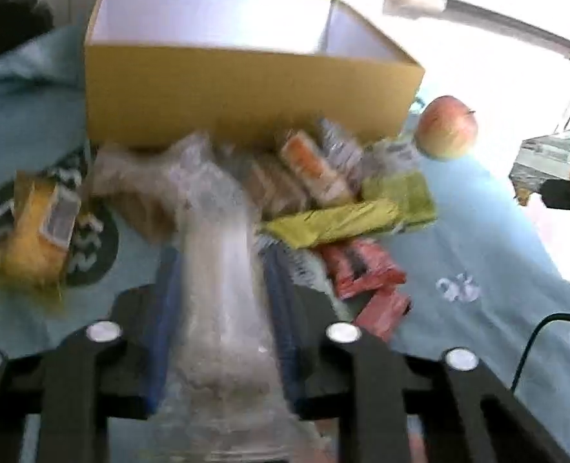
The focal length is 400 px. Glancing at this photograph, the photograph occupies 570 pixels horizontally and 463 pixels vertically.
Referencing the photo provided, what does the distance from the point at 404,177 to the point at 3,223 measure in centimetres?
36.0

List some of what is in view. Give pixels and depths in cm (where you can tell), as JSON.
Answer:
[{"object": "yellow-brown packet", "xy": [41, 231], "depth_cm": 22.4}, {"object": "clear plastic packet", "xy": [222, 328]}]

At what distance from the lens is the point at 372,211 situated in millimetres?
318

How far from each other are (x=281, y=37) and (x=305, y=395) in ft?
1.761

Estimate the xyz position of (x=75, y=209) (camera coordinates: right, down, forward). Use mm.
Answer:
(-151, -12, 259)

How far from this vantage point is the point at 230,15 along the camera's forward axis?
46.5 centimetres

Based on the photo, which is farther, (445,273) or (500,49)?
(500,49)

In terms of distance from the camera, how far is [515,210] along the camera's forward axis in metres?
0.430

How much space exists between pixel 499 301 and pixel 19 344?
386 mm

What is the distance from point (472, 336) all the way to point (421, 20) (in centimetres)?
53.4

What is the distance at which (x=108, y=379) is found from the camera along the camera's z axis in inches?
2.62

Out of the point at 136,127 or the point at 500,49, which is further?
the point at 500,49

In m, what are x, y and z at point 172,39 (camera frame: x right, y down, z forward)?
(-0.146, -0.254, 0.467)

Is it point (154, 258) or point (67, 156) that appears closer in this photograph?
point (154, 258)

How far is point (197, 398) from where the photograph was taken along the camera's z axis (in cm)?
9.0

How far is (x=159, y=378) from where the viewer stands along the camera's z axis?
7.1cm

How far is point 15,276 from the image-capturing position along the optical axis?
216mm

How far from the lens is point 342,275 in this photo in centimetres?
28.0
